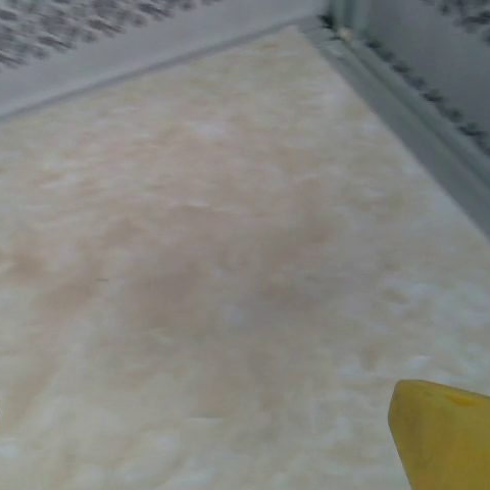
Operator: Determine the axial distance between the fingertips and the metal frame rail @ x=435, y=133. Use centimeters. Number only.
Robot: 31.0
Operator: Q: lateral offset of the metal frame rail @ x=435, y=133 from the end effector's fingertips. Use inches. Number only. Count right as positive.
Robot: 9.0
